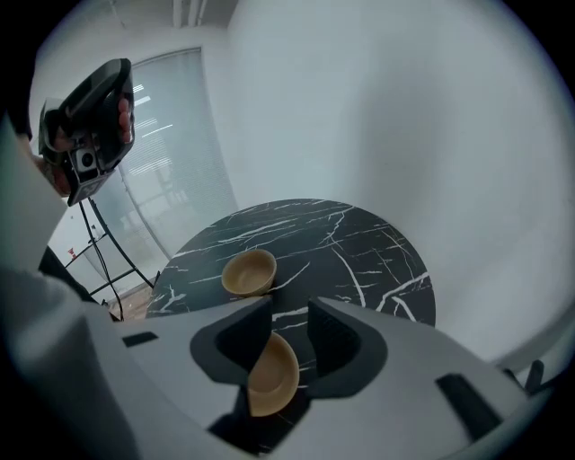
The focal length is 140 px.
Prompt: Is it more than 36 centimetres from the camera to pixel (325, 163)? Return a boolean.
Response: true

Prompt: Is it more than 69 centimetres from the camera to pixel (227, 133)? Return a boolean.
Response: true

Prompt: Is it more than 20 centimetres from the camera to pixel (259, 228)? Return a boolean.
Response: true

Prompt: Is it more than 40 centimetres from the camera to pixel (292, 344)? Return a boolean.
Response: false

